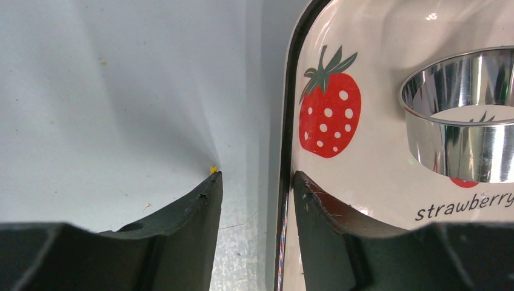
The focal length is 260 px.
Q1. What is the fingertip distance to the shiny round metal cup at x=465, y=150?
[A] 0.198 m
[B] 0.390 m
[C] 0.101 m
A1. C

